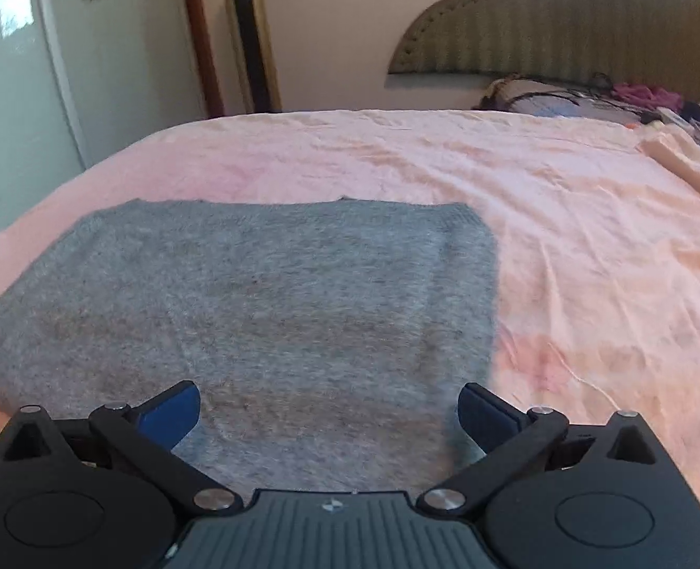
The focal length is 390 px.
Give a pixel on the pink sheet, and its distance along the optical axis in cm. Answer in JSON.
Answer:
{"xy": [571, 236], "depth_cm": 27.3}

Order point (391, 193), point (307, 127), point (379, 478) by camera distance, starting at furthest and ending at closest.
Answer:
point (307, 127)
point (391, 193)
point (379, 478)

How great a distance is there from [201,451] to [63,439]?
10.8 centimetres

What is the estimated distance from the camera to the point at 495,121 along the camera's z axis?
1.912ft

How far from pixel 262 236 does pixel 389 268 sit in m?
0.113

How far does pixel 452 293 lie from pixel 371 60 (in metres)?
1.335

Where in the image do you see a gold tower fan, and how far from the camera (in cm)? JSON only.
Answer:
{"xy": [252, 30], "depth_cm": 109.2}

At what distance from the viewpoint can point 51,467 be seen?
0.051 m

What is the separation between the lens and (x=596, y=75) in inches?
41.82

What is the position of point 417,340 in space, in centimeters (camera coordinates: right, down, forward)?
(3.6, 2.9, 20.3)

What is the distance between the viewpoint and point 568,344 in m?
0.188

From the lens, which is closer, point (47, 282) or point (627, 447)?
point (627, 447)

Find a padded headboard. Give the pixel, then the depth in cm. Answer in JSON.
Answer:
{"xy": [571, 18], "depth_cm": 96.7}

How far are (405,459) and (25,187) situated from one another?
101.5cm

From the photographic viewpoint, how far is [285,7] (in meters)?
1.184

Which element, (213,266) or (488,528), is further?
(213,266)

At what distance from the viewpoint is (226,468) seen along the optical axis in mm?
152

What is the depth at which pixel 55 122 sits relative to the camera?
2.429 feet

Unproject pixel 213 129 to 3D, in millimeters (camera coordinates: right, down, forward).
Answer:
(-262, -305, 690)

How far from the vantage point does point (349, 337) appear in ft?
0.694
